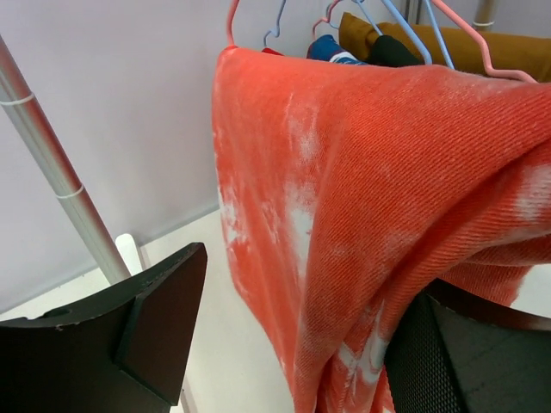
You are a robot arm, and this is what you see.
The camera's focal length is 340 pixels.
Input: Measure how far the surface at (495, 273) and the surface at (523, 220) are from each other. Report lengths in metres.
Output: 0.037
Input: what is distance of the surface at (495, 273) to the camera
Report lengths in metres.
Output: 0.098
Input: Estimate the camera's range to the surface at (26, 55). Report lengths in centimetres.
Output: 37.6
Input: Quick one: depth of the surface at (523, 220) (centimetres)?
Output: 6.8
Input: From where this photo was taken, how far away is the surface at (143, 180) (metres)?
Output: 0.537
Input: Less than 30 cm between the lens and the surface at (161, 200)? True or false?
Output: False.
